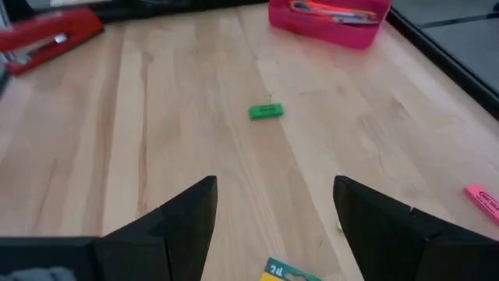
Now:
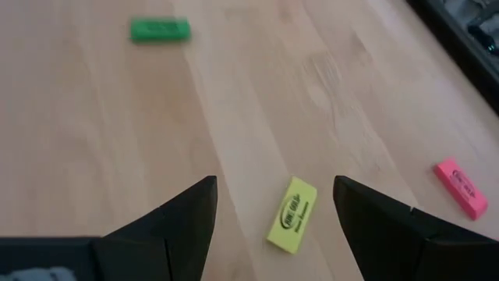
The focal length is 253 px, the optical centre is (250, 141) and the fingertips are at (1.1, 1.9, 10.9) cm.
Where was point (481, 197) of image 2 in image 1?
out of view
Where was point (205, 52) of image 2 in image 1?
[292, 121]
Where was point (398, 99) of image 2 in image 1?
[431, 141]
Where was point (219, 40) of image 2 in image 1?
[300, 113]
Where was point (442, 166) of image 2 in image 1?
[470, 189]
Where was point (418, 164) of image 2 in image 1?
[450, 187]
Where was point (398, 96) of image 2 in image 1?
[432, 138]
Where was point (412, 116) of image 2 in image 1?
[444, 153]
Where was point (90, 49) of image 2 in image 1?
[230, 125]
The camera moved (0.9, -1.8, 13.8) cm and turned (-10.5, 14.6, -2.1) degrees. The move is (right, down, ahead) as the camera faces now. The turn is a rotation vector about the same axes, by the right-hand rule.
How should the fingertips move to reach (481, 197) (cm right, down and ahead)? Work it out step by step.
In image 1: out of view, so can't triangulate
Depth: about 20.4 cm
Right of the camera: about 18.8 cm
Down from the camera: about 4.5 cm
From the fingertips = (right, down, depth) - fingertips = (18.8, 4.5, 20.4) - (1.1, 1.9, 10.9) = (17.7, 2.6, 9.5) cm
Between the fingers? no
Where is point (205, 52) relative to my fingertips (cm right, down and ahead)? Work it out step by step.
In image 1: (292, 121)
Lens distortion: small
Corrected for the turn = (292, 121) rotated by (10.5, -14.6, 2.1) degrees = (229, 74)
Shift in x = 229 - 205 = 24 px
Pixels from centre = 229 - 250 = -21 px
Depth = (focal length * move right - pixels from centre * move ahead) / shift = (253 * 0.9 - (-21) * 13.8) / 24 = (227.7 - (-289.8)) / 24 = 517.5 / 24 = 21.6 cm
Right of the camera = (x - centre x) * depth / focal length = (205 - 250) * 21.6 / 253 = -3.8 cm
Down from the camera = (y - centre y) * depth / focal length = (52 - 141) * 21.6 / 253 = -7.6 cm
From the fingertips = (right, down, depth) - fingertips = (-3.8, -7.6, 21.6) - (1.1, 1.9, 10.9) = (-4.9, -9.5, 10.7) cm
Between the fingers? no
